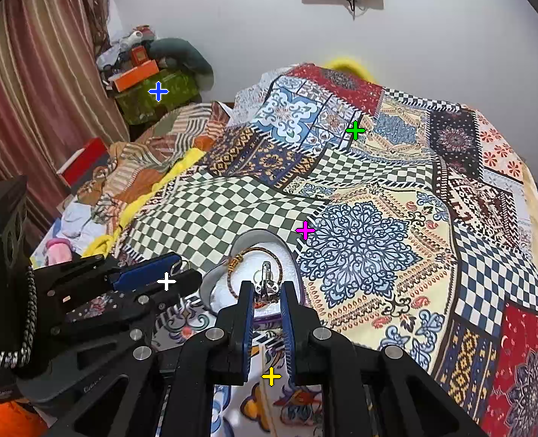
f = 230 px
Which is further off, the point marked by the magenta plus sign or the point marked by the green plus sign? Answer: point marked by the green plus sign
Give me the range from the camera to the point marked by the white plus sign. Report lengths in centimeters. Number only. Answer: 13.7
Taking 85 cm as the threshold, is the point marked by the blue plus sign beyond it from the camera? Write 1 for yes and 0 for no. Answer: 1
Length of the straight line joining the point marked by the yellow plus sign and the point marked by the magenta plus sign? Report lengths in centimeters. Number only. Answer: 16.0
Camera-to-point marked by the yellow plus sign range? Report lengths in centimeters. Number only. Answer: 14.8
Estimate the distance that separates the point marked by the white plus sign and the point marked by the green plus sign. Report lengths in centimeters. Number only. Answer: 45.2
